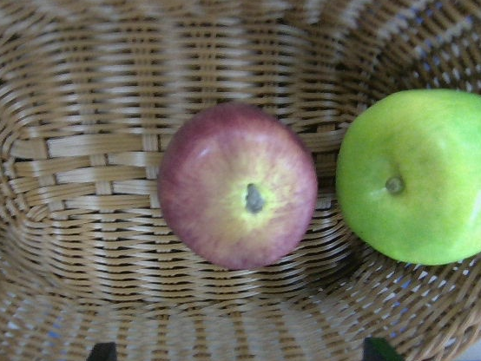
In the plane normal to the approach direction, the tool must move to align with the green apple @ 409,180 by eight centimetres to the right and seven centimetres up.
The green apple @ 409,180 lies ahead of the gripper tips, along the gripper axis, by two centimetres.
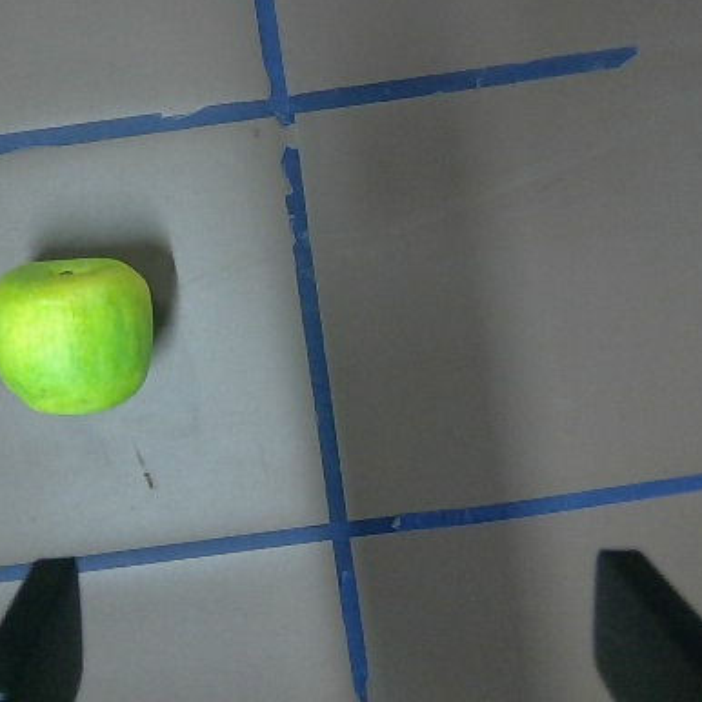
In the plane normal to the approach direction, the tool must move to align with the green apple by ten centimetres to the left and one centimetre up.
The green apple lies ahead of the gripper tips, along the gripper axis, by twenty-two centimetres.
